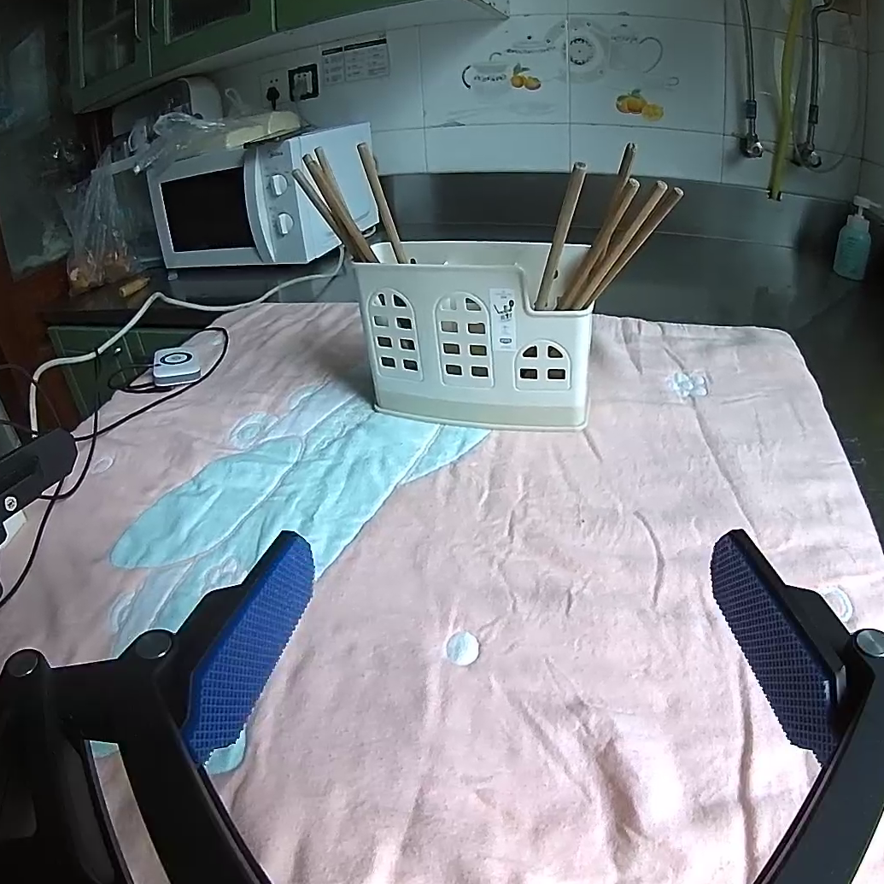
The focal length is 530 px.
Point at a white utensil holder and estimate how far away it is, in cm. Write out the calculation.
Pixel: (459, 348)
Edge pixels: (364, 332), (590, 337)
Apparent size = √((590 − 364)² + (337 − 332)²) = 226 px
Physical size ≈ 18.9 cm
Depth = focal length × physical size ÷ apparent size = 530 × 18.9 ÷ 226 = 44.3 cm
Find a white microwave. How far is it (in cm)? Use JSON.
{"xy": [237, 206], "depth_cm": 88.1}
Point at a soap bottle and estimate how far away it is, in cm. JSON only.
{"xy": [853, 241], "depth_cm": 82.1}
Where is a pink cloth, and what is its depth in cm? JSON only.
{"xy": [606, 765], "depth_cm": 20.4}
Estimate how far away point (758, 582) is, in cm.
8.7
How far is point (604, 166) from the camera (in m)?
1.052
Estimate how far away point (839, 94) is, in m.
0.813
